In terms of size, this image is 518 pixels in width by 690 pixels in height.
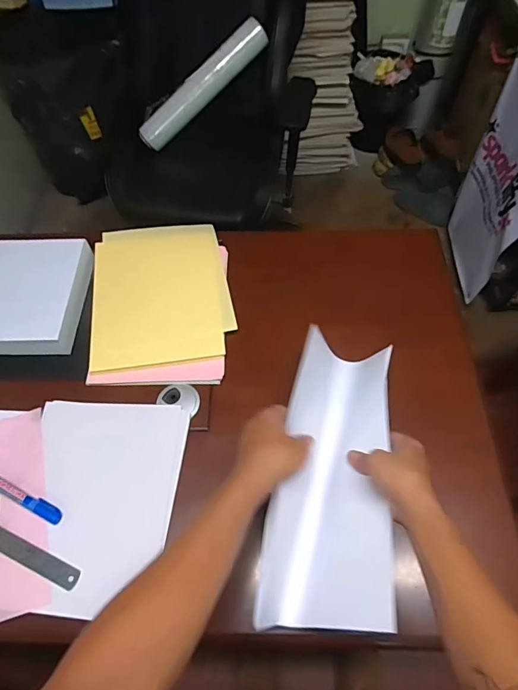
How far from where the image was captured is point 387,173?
2.026m

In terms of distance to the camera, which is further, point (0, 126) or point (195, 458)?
point (0, 126)

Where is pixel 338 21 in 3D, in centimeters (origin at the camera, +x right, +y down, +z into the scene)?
(28.3, -114.6, 155.4)

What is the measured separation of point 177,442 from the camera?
25.29 inches

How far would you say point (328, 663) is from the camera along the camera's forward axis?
115.4 centimetres

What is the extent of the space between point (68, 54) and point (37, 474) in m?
1.445

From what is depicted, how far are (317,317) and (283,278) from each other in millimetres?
86

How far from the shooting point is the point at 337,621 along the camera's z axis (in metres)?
0.449

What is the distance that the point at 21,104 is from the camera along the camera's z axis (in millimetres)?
1616

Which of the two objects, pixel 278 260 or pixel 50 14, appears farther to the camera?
pixel 50 14

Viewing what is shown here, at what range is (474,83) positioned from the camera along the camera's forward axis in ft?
5.846

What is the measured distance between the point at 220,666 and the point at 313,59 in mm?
1942

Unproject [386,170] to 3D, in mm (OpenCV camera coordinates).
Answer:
(590, -810, 2031)

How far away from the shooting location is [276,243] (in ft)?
2.336

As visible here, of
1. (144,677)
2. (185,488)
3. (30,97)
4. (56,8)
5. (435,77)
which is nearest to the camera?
(144,677)

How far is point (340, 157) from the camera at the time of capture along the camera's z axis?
80.17 inches

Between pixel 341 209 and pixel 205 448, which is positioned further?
pixel 341 209

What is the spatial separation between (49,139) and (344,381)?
1673mm

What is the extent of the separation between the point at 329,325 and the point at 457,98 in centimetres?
179.4

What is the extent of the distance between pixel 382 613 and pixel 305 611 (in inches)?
4.13

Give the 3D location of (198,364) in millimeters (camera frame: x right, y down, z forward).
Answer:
(-99, 31, 710)

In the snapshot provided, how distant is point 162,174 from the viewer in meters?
1.464

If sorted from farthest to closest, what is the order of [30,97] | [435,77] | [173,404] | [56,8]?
1. [435,77]
2. [30,97]
3. [56,8]
4. [173,404]
